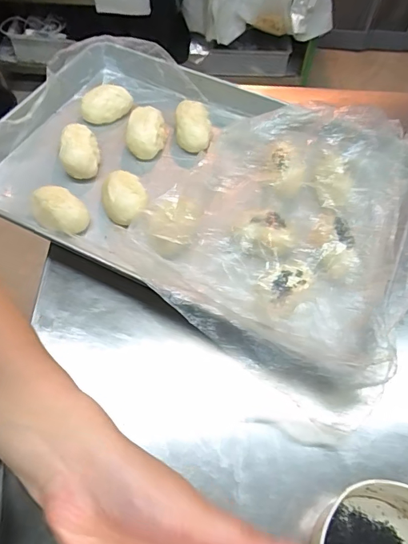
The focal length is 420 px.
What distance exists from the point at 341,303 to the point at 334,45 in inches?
97.98

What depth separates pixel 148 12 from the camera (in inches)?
67.17

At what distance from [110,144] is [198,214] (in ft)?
0.854

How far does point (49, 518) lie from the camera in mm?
218

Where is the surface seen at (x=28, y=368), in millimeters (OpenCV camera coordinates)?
(-108, 60, 261)

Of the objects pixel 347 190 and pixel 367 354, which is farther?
pixel 347 190

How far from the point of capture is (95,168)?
638 millimetres

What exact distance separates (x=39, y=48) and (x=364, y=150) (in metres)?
1.885

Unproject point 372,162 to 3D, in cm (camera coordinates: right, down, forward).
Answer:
(23.7, -15.5, 59.7)

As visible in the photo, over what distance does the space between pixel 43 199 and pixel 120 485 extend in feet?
1.456

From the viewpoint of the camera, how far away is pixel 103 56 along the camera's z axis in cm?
76.0

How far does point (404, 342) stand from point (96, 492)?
1.440 ft

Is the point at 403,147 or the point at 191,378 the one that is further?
the point at 403,147

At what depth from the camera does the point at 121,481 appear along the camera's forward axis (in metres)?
0.216

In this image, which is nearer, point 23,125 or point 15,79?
point 23,125

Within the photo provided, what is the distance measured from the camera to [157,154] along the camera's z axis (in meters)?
0.681

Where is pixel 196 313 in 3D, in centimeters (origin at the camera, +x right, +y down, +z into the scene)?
(-0.8, 4.3, 44.0)

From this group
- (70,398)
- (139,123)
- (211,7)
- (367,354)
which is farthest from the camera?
(211,7)

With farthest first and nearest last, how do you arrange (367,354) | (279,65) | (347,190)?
(279,65)
(347,190)
(367,354)

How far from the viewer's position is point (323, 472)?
0.463 m

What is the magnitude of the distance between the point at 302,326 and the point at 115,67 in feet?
1.931

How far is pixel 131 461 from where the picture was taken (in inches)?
8.76

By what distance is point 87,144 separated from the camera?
62.8 centimetres
